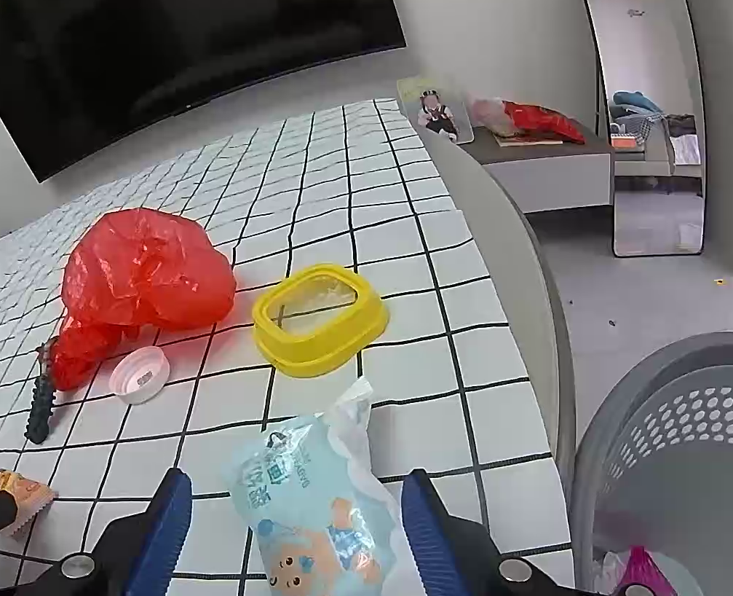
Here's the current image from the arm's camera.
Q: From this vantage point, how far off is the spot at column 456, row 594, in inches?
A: That's 2.7 in.
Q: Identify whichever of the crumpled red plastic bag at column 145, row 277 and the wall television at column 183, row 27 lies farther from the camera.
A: The wall television is the more distant one.
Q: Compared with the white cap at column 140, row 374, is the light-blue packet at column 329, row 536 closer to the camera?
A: yes
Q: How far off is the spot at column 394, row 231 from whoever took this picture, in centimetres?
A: Roughly 31.5 cm.
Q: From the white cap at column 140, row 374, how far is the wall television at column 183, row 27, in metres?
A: Estimated: 1.323 m.
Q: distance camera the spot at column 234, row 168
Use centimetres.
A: That's 53.2 cm.
